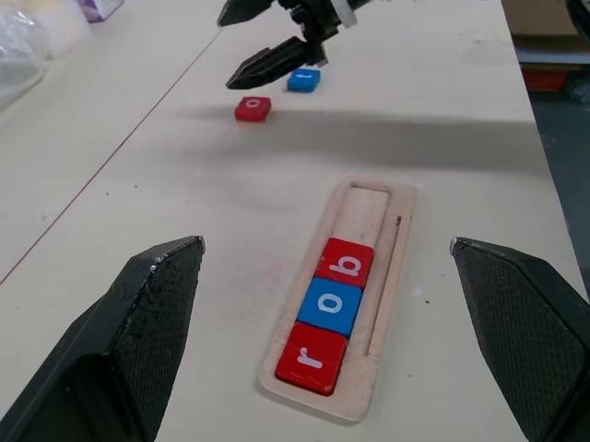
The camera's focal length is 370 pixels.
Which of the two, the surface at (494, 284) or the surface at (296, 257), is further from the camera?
surface at (296, 257)
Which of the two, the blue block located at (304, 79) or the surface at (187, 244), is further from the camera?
blue block located at (304, 79)
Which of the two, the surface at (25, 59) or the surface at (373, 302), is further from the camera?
surface at (25, 59)
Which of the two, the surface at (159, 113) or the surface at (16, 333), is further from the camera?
surface at (159, 113)
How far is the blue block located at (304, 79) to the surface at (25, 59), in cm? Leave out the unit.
33.3
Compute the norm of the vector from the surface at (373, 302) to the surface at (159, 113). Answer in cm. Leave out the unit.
29.2
